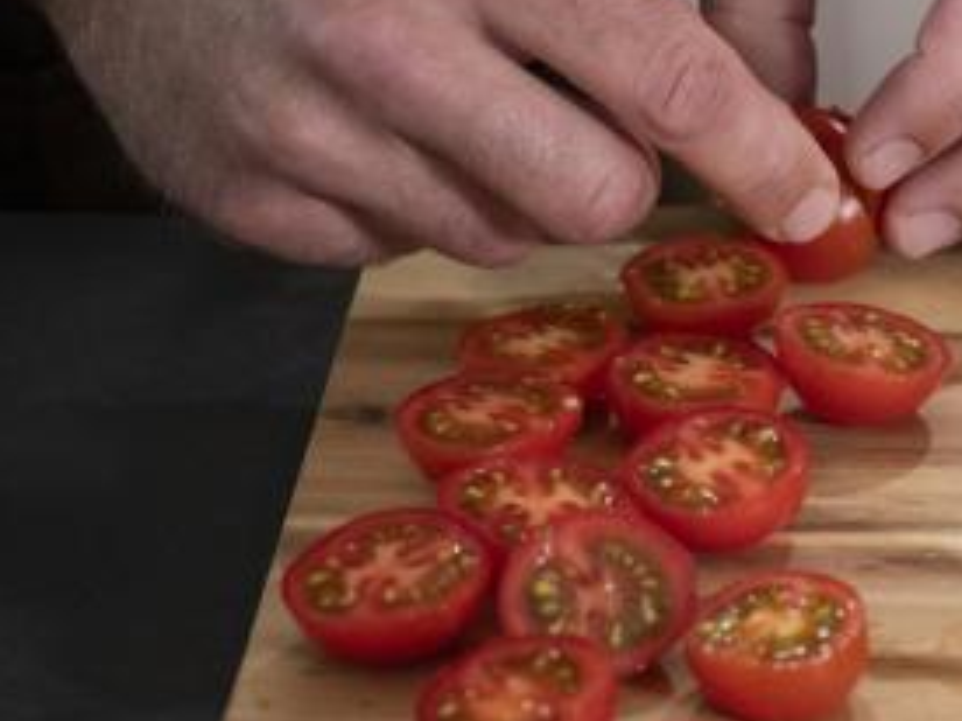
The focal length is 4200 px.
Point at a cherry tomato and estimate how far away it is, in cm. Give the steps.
Position in the image: (390, 586)
Endpoints: (288, 607), (487, 565)
Size in pixels = sqrt((487 - 288)**2 + (607 - 565)**2) = 203 px
Physical size ~ 3.4 cm
Distance from the camera = focal length * physical size / size in pixels = 4200 * 3.4 / 203 = 70.3 cm
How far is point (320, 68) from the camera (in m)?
0.73
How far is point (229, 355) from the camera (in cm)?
81.1
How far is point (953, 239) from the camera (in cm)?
81.3
